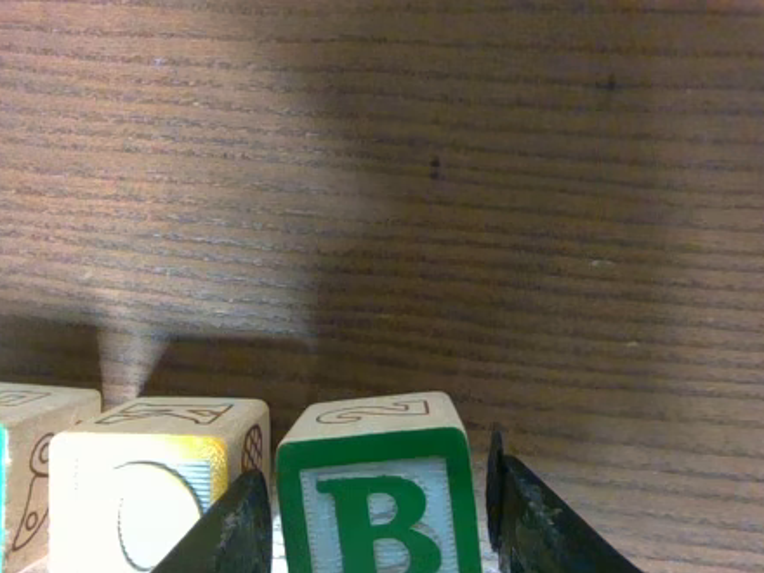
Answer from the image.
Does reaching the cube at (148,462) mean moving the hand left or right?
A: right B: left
B: left
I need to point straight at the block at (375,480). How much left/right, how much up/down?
0.1 centimeters right; 1.3 centimeters up
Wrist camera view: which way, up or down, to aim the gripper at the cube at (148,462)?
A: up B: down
A: up
